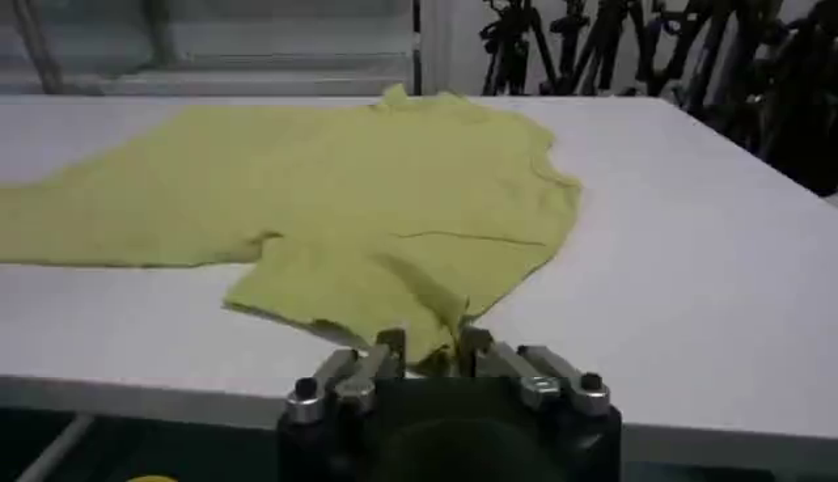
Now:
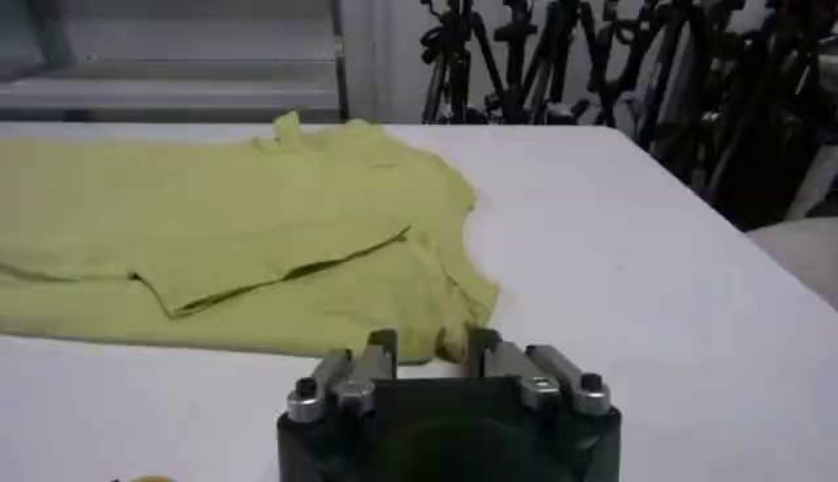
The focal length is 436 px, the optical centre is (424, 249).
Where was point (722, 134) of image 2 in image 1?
[767, 116]
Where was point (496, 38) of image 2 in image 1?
[552, 30]
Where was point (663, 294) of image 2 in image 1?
[697, 194]
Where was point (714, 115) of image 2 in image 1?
[757, 98]
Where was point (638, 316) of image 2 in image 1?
[679, 205]
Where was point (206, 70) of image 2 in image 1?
[288, 62]
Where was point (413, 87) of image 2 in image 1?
[468, 77]
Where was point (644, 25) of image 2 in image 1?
[692, 16]
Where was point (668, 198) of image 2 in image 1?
[705, 144]
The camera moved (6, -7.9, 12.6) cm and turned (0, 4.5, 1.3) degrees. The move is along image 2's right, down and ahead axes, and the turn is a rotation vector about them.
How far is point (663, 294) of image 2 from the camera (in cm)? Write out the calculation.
Same point in image 1: (697, 194)
Lens distortion: small
Corrected for the turn = (697, 194) rotated by (0, -4.5, -1.3) degrees = (650, 191)
Shift in y = 191 - 294 = -103 px
Pixels from centre = 191 - 249 = -58 px
Depth = (focal length * move down - pixels from centre * move ahead) / shift = (436 * (-7.9) - (-58) * 12.6) / (-103) = (-3444.4 - (-730.8)) / (-103) = -2713.6 / (-103) = 26.3 cm
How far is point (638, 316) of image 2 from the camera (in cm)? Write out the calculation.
Same point in image 1: (679, 205)
Lens distortion: small
Corrected for the turn = (679, 205) rotated by (0, -4.5, -1.3) degrees = (634, 202)
Shift in y = 202 - 316 = -114 px
Pixels from centre = 202 - 249 = -47 px
Depth = (focal length * move down - pixels from centre * move ahead) / shift = (436 * (-7.9) - (-47) * 12.6) / (-114) = (-3444.4 - (-592.2)) / (-114) = -2852.2 / (-114) = 25.0 cm
